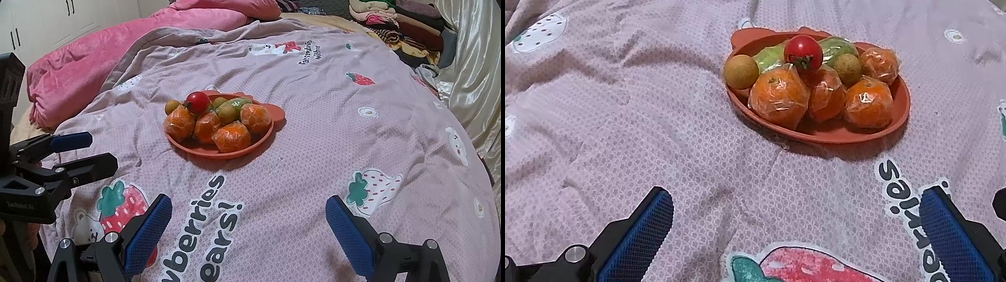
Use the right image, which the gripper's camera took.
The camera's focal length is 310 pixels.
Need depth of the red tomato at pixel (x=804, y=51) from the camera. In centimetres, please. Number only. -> 21.1
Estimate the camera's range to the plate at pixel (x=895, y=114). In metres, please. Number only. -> 0.247
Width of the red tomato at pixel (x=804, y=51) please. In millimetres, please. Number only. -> 29
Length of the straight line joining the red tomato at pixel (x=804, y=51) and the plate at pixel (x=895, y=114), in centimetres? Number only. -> 9.6
